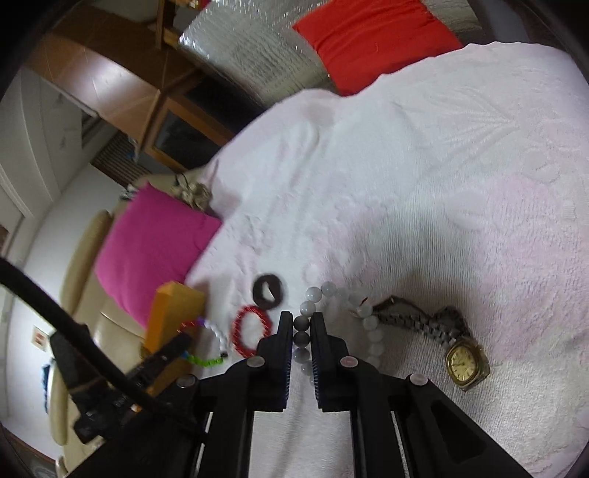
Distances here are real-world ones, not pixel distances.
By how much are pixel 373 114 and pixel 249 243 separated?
28.1cm

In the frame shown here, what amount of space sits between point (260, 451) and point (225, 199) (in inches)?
23.18

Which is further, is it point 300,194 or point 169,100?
point 169,100

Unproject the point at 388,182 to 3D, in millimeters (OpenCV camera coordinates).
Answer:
(84, -71, 190)

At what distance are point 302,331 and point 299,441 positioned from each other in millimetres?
102

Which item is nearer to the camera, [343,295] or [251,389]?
[251,389]

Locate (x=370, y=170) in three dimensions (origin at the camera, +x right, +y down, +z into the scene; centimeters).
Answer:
(7.8, -9.5, 22.0)

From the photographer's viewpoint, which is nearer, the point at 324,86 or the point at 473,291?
the point at 473,291

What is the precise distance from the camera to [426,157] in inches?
6.61

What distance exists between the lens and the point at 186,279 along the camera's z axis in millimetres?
524

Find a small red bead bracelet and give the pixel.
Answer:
[251, 331]

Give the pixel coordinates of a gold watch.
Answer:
(464, 362)

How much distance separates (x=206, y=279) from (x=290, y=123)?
0.359 m

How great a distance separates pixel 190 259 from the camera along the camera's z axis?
0.524 metres

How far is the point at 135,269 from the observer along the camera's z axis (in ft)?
1.599

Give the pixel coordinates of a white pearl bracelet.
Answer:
(313, 294)

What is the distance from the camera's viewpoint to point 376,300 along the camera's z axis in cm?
15.0

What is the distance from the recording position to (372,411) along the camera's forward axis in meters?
0.053

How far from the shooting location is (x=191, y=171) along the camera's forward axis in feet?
2.867

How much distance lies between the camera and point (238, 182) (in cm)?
54.7
